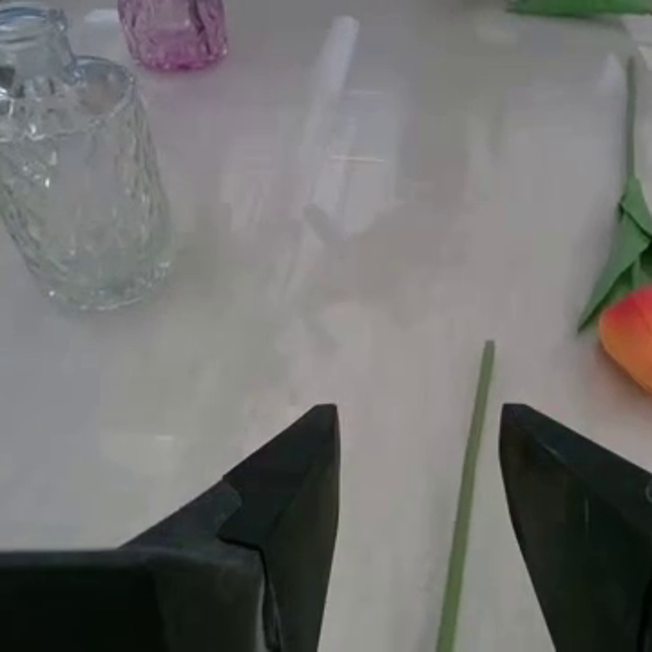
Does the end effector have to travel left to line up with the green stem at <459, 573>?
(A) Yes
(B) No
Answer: B
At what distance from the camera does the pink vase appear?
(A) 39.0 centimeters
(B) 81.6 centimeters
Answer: A
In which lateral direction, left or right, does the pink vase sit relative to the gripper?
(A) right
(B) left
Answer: B
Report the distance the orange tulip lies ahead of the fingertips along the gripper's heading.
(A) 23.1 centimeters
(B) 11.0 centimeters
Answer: B
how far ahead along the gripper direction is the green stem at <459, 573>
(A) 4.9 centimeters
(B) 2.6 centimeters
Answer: A
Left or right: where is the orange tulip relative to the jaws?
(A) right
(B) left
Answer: A
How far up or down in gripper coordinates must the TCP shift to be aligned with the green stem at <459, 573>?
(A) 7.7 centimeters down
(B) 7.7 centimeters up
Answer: A
